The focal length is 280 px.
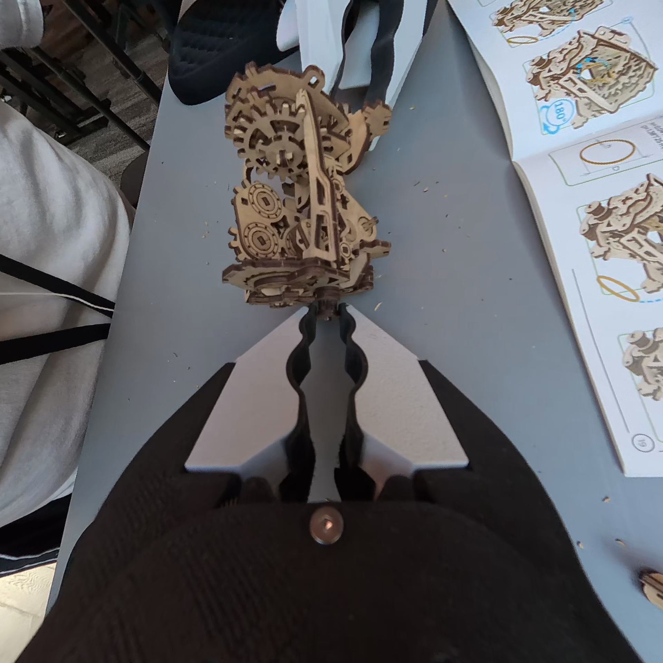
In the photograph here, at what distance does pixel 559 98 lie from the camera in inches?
5.39

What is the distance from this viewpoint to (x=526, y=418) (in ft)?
0.395

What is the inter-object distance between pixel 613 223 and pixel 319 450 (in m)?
0.172

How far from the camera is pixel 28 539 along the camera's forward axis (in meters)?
0.348

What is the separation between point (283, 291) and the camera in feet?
0.405

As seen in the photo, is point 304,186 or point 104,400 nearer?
point 304,186

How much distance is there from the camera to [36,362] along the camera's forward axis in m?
0.198

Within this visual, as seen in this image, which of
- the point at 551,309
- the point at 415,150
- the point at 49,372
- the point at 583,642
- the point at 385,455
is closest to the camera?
the point at 583,642

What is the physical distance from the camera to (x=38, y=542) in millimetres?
355

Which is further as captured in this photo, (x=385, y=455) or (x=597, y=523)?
(x=597, y=523)

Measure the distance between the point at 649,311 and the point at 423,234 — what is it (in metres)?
0.100

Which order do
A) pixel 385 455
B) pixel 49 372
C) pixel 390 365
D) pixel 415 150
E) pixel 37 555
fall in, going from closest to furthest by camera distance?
pixel 385 455 < pixel 390 365 < pixel 415 150 < pixel 49 372 < pixel 37 555

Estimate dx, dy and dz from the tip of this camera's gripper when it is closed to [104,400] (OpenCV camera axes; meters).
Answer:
(-0.175, 0.066, 0.063)

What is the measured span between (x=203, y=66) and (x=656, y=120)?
32.2 cm

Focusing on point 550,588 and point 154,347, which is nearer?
point 550,588

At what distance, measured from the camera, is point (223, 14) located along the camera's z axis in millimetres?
257

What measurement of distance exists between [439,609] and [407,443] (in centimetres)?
3.1

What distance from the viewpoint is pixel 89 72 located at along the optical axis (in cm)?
222.5

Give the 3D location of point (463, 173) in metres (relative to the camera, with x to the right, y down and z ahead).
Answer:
(0.075, -0.089, 0.158)

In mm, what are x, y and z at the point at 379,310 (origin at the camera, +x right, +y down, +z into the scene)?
(27, -12, 156)

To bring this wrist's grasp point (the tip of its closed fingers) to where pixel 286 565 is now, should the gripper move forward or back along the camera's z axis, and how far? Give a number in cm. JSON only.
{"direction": "back", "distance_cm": 10.8}

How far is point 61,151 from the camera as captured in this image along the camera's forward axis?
0.244 meters

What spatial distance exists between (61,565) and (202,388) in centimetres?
23.0

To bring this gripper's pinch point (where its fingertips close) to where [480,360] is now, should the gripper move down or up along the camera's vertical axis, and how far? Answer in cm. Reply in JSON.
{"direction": "down", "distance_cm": 2.7}

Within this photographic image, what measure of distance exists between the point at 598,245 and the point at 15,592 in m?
2.115

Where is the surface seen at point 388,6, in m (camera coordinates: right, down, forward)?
(0.030, -0.173, 0.148)

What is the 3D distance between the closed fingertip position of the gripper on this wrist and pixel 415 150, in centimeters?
11.4
